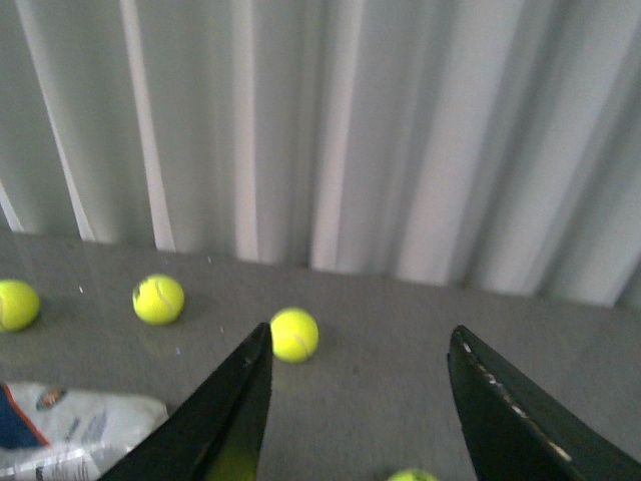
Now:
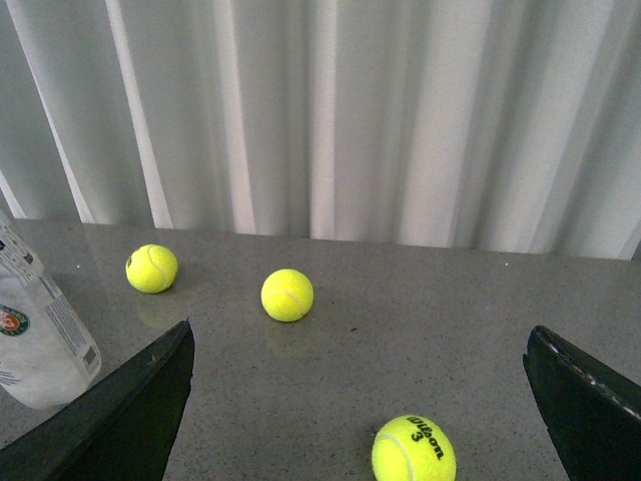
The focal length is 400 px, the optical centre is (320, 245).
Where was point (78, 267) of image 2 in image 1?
[81, 290]
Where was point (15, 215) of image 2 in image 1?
[12, 228]
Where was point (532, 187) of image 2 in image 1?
[527, 235]
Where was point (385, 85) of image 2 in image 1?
[395, 131]
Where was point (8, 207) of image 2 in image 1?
[5, 218]
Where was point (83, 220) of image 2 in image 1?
[83, 237]
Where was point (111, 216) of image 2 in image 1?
[112, 234]
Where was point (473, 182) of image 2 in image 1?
[471, 225]
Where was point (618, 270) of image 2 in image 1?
[601, 315]
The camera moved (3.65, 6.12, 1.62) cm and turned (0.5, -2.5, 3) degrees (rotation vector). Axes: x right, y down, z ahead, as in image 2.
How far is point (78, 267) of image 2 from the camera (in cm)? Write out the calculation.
Match in image 1: (81, 290)
Lens distortion: small
Corrected for the turn = (81, 290) rotated by (-0.5, 2.5, -3) degrees = (107, 304)
Disparity in y = 304 - 267 = 37 px
Pixels from centre = 304 - 245 = 59 px
Depth = (focal length × move down - pixels from centre × move ahead) / disparity = (400 × 6.12 - 59 × 1.62) / 37 = (2448 - 95.58) / 37 = 2352.42 / 37 = 63.6 cm
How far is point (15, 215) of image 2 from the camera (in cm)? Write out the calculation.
Match in image 1: (12, 228)
Lens distortion: small
Corrected for the turn = (12, 228) rotated by (-0.5, 2.5, -3) degrees = (39, 247)
Disparity in y = 247 - 215 = 32 px
Pixels from centre = 247 - 245 = 2 px
Depth = (focal length × move down - pixels from centre × move ahead) / disparity = (400 × 6.12 - 2 × 1.62) / 32 = (2448 - 3.24) / 32 = 2444.76 / 32 = 76.4 cm
